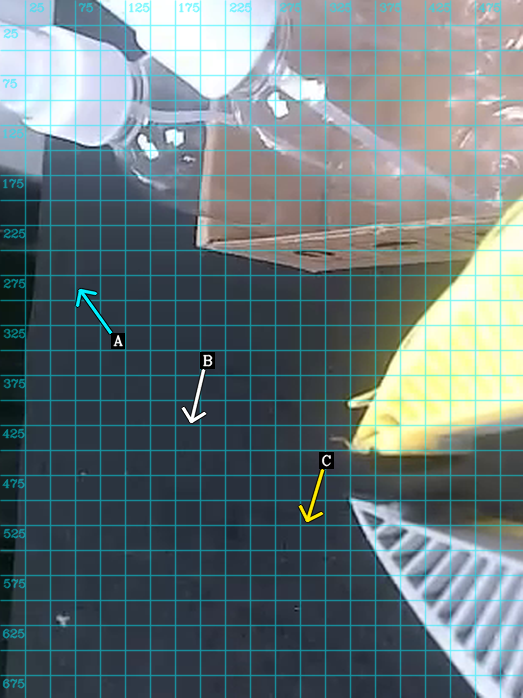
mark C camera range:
305 mm
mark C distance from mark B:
85 mm
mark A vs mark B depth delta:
90 mm
